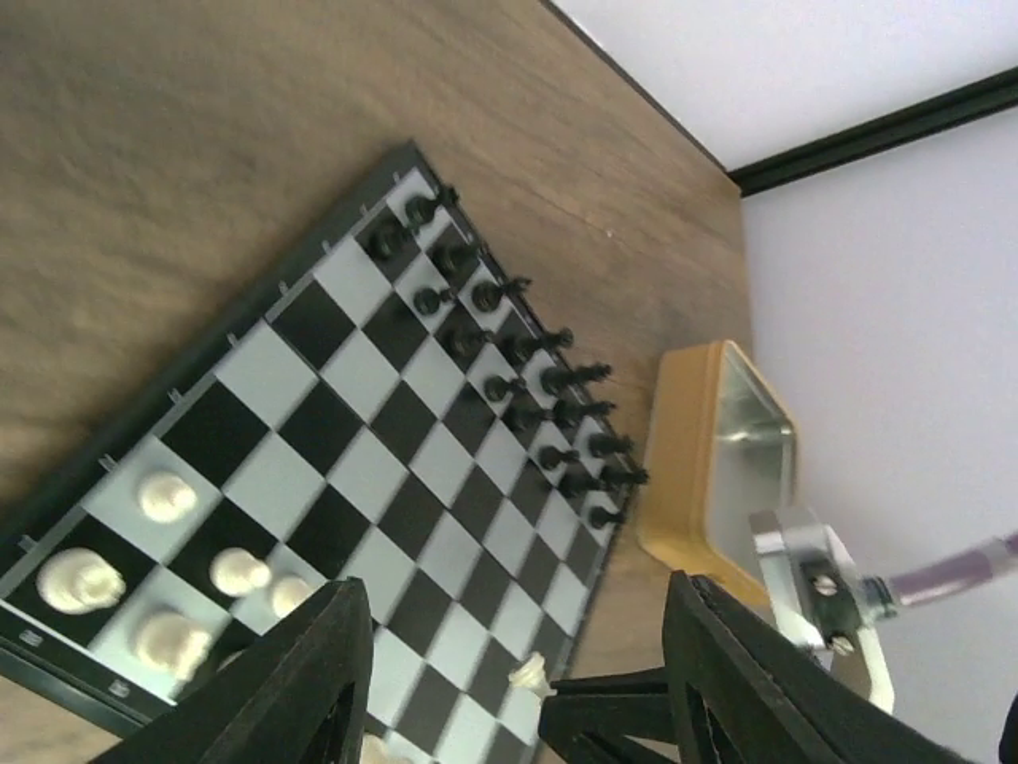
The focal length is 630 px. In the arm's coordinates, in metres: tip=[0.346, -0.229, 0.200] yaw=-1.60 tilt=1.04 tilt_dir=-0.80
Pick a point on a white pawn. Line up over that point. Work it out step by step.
White pawn: pixel (167, 497)
Where the gripper would land: (122, 574)
Gap right in the image ≈ 0.008 m
Gap up in the image ≈ 0.026 m
Image right, in the arm's axes = (cos(yaw), sin(yaw)) = (cos(-1.60), sin(-1.60)) = (-0.029, -1.000)
Image up, in the arm's axes = (-sin(yaw), cos(yaw)) = (1.000, -0.029)
Move = gap right × image right + gap up × image up = 0.008 × (-0.029, -1.000) + 0.026 × (1.000, -0.029) = (0.026, -0.009) m
New position = tip + move = (0.346, -0.229) + (0.026, -0.009) = (0.372, -0.238) m
Length of the move = √(0.026² + (-0.009)²) = 0.028 m
Already lined up (within 0.02 m)? 0.028 ≥ 0.02, so no
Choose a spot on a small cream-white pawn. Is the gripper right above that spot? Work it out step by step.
Small cream-white pawn: pixel (170, 643)
Where the gripper would land: (122, 574)
Gap right in the image ≈ 0.012 m
Gap up in the image ≈ -0.021 m
Image right, in the arm's axes = (cos(yaw), sin(yaw)) = (cos(-1.60), sin(-1.60)) = (-0.029, -1.000)
Image up, in the arm's axes = (-sin(yaw), cos(yaw)) = (1.000, -0.029)
Move = gap right × image right + gap up × image up = 0.012 × (-0.029, -1.000) + (-0.021) × (1.000, -0.029) = (-0.021, -0.011) m
New position = tip + move = (0.346, -0.229) + (-0.021, -0.011) = (0.325, -0.240) m
Length of the move = √((-0.021)² + (-0.011)²) = 0.024 m
Lined up (within 0.02 m)? 0.024 ≥ 0.02, so no
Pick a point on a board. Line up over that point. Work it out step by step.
Board: pixel (341, 446)
Where the gripper would land: (122, 574)
Gap right in the image ≈ 0.081 m
Gap up in the image ≈ 0.051 m
Image right, in the arm's axes = (cos(yaw), sin(yaw)) = (cos(-1.60), sin(-1.60)) = (-0.029, -1.000)
Image up, in the arm's axes = (-sin(yaw), cos(yaw)) = (1.000, -0.029)
Move = gap right × image right + gap up × image up = 0.081 × (-0.029, -1.000) + 0.051 × (1.000, -0.029) = (0.049, -0.082) m
New position = tip + move = (0.346, -0.229) + (0.049, -0.082) = (0.395, -0.311) m
Length of the move = √(0.049² + (-0.082)²) = 0.096 m
Already lined up (within 0.02 m)? 0.096 ≥ 0.02, so no
